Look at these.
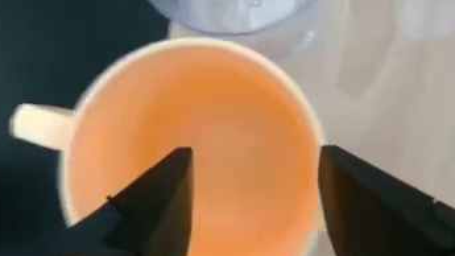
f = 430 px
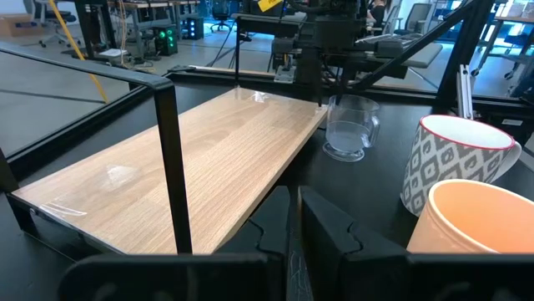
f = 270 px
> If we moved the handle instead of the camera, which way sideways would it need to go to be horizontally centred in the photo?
left
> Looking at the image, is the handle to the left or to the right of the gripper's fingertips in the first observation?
left
